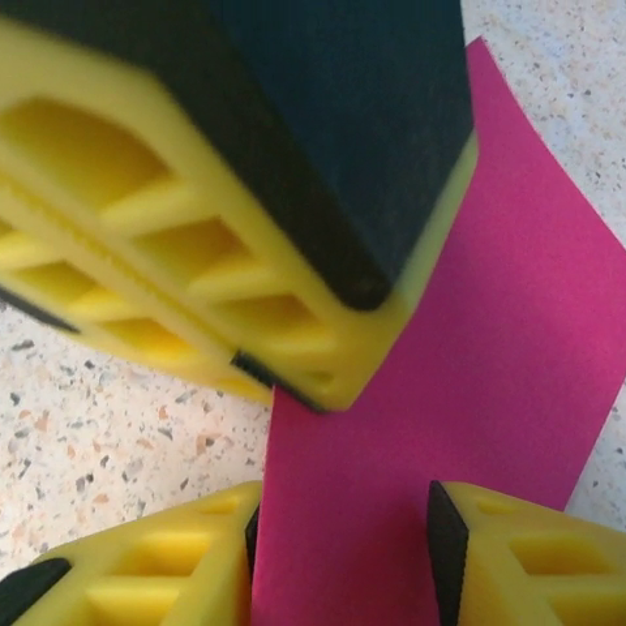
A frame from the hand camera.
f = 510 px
**To point the jaws dead-on at the pink paper seen at (492, 394), how much should they move horizontally and vertically in the gripper frame? Answer in a sentence.**
Translate 33 mm to the right and 2 mm up.

**How far forward must the end effector still travel before its fingertips come level with the pink paper seen at (492, 394)? Tell me briefly.**
Looks like 33 mm.

